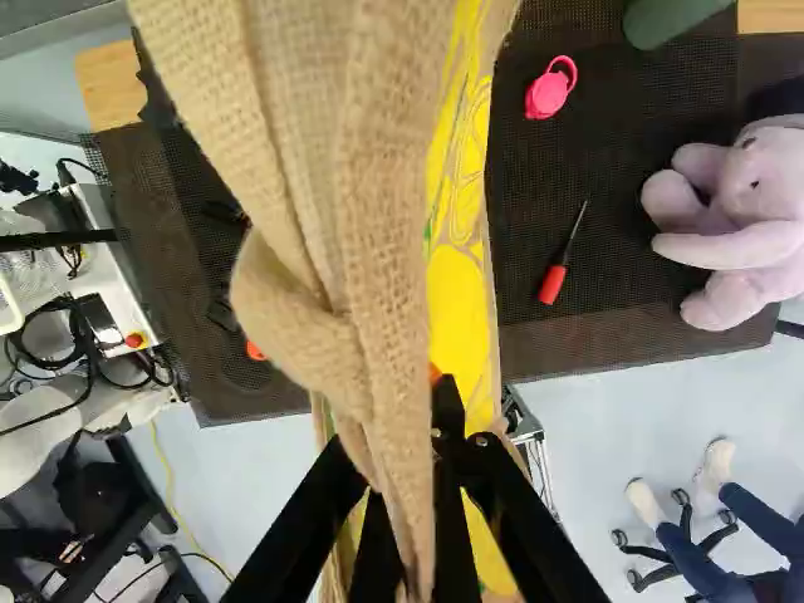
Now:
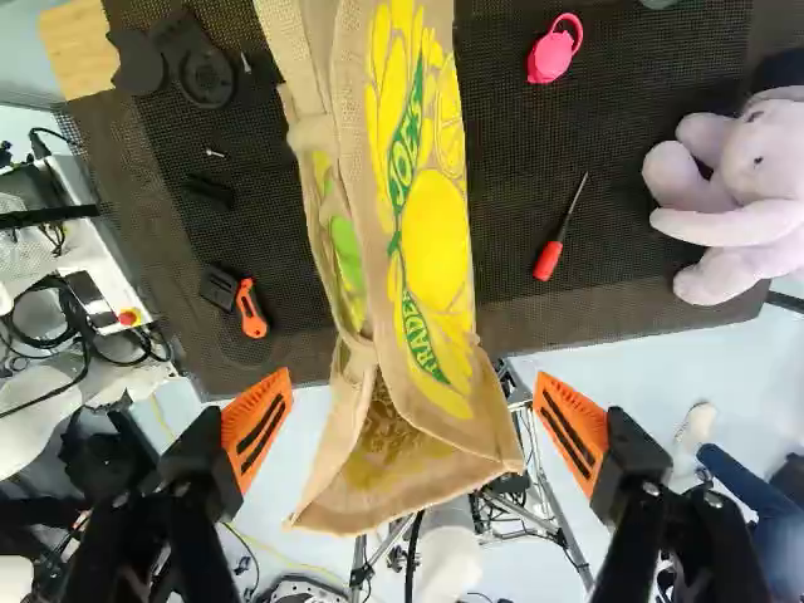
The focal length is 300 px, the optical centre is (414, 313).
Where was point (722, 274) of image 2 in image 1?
[729, 298]
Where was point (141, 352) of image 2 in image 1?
[144, 376]
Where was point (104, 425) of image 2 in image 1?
[101, 453]
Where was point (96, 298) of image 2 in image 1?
[105, 320]
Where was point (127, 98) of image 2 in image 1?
[152, 130]
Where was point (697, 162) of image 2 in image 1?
[695, 189]
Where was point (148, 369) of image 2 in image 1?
[150, 394]
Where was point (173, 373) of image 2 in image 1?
[175, 398]
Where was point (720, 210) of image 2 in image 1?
[721, 233]
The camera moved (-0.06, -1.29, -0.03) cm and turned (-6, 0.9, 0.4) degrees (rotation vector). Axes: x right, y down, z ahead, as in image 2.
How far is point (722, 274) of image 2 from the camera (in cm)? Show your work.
In image 1: (729, 298)
Lens distortion: small
With the camera's turn undone = (729, 298) rotated by (6, -0.9, -0.4) degrees = (722, 265)
Parallax in y = 265 − 274 = -9 px, too small to triangulate
Depth ≈ 44.0 cm
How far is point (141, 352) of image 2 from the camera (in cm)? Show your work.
In image 1: (144, 376)
Lens distortion: small
With the camera's turn undone = (144, 376) rotated by (6, -0.9, -0.4) degrees = (140, 346)
Parallax in y = 346 − 352 = -6 px, too small to triangulate
Depth ≈ 74.1 cm
